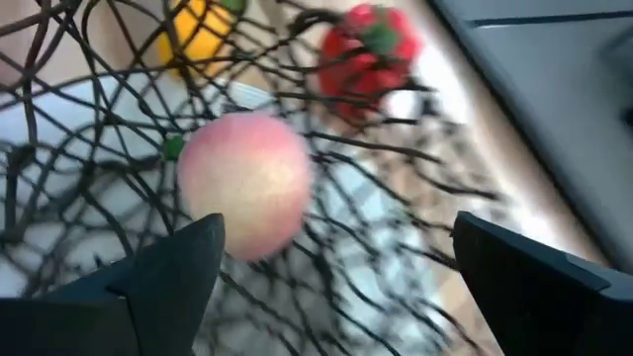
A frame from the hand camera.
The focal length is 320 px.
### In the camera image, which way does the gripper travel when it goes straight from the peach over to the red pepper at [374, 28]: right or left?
right

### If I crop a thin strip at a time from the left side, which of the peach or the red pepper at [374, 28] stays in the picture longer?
the red pepper

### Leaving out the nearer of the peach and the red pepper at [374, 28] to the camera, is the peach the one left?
no

